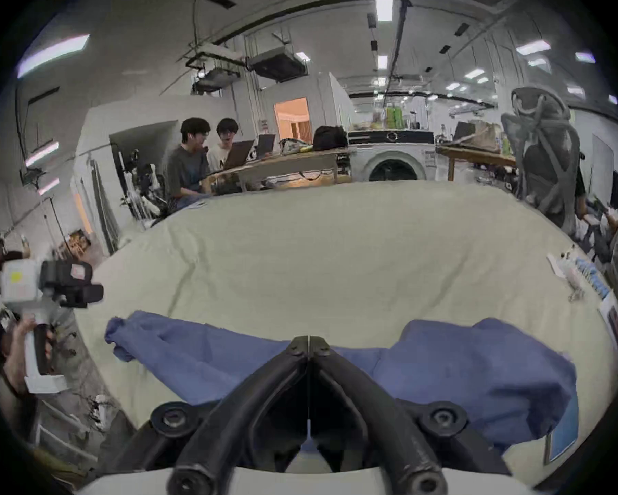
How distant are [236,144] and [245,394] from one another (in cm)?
140.8

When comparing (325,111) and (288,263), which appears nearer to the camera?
(288,263)

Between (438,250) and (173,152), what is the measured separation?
191.9cm

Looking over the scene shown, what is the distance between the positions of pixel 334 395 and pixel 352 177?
1.362 m

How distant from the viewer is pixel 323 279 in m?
0.326

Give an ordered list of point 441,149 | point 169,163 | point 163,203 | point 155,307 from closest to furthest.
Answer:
point 155,307
point 441,149
point 169,163
point 163,203

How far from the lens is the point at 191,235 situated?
0.633 m

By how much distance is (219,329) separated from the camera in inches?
9.66

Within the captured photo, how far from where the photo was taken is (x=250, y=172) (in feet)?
4.365

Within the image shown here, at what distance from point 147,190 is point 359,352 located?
11.476 feet

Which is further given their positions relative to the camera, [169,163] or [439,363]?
[169,163]

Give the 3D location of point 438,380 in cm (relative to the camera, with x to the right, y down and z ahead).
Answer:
(13.1, 13.2, 13.6)

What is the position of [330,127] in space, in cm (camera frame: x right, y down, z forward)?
(14.2, -79.3, 113.4)

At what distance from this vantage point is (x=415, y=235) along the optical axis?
1.326 feet

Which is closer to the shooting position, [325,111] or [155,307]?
[155,307]

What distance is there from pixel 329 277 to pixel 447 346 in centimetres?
21.2

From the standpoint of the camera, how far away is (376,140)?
108.7cm

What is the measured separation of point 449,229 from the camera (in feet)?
1.323

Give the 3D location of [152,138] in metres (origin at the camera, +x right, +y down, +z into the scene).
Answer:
(-4.356, -3.101, 3.701)

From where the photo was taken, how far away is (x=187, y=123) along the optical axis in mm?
1212

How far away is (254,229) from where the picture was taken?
577 millimetres

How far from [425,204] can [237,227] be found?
627mm

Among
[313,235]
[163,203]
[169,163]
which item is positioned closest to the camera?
[313,235]
